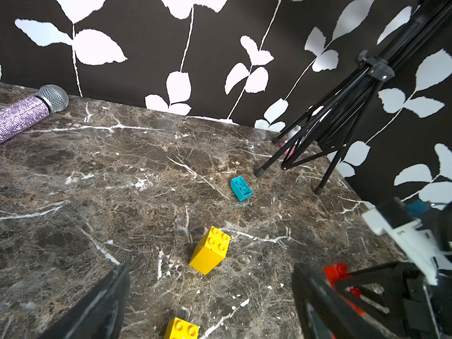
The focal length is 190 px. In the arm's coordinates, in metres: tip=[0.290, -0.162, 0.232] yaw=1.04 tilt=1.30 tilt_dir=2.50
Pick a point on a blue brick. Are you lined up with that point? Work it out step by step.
Blue brick: pixel (243, 192)
Spot straight below the gripper: (144, 336)
Gap right in the picture: about 0.160 m
Gap up in the picture: about 0.237 m
Picture right, in the arm's axes = (cos(yaw), sin(yaw)) = (cos(1.04), sin(1.04)) = (0.506, 0.862)
Picture up, in the arm's axes = (-sin(yaw), cos(yaw)) = (-0.862, 0.506)
Move = gap right * picture right + gap up * picture up = 0.160 * (0.506, 0.862) + 0.237 * (-0.862, 0.506) = (-0.123, 0.258) m
Target = tip + move = (0.290, -0.162) + (-0.123, 0.258) = (0.167, 0.096) m
Distance to move = sqrt((-0.123)^2 + 0.258^2) = 0.286 m
Lined up (within 0.02 m)? 0.286 >= 0.02, so no
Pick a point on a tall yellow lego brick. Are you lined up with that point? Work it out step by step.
Tall yellow lego brick: pixel (211, 250)
Spot straight below the gripper: (144, 336)
Gap right in the picture: about 0.060 m
Gap up in the picture: about 0.078 m
Picture right, in the arm's axes = (cos(yaw), sin(yaw)) = (cos(1.04), sin(1.04)) = (0.506, 0.862)
Picture up, in the arm's axes = (-sin(yaw), cos(yaw)) = (-0.862, 0.506)
Move = gap right * picture right + gap up * picture up = 0.060 * (0.506, 0.862) + 0.078 * (-0.862, 0.506) = (-0.037, 0.091) m
Target = tip + move = (0.290, -0.162) + (-0.037, 0.091) = (0.253, -0.071) m
Distance to move = sqrt((-0.037)^2 + 0.091^2) = 0.098 m
Lined up (within 0.02 m)? 0.098 >= 0.02, so no
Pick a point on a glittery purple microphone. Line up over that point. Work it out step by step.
Glittery purple microphone: pixel (13, 118)
Spot straight below the gripper: (144, 336)
Gap right in the picture: about -0.279 m
Gap up in the picture: about 0.247 m
Picture right, in the arm's axes = (cos(yaw), sin(yaw)) = (cos(1.04), sin(1.04)) = (0.506, 0.862)
Picture up, in the arm's axes = (-sin(yaw), cos(yaw)) = (-0.862, 0.506)
Move = gap right * picture right + gap up * picture up = -0.279 * (0.506, 0.862) + 0.247 * (-0.862, 0.506) = (-0.354, -0.116) m
Target = tip + move = (0.290, -0.162) + (-0.354, -0.116) = (-0.064, -0.278) m
Distance to move = sqrt((-0.354)^2 + (-0.116)^2) = 0.373 m
Already lined up (within 0.02 m)? 0.373 >= 0.02, so no
